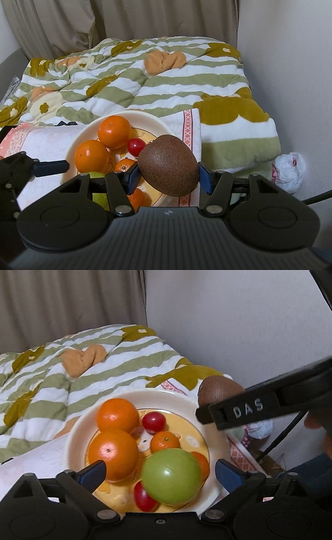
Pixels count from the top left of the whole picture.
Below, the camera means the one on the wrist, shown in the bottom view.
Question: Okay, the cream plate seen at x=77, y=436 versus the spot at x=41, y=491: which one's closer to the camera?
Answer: The spot at x=41, y=491

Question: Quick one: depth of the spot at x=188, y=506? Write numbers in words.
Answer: One hundred sixty-five millimetres

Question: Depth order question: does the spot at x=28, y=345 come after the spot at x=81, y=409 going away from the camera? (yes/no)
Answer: Yes

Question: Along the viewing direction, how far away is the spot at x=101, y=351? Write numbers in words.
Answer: Seven hundred sixty-two millimetres

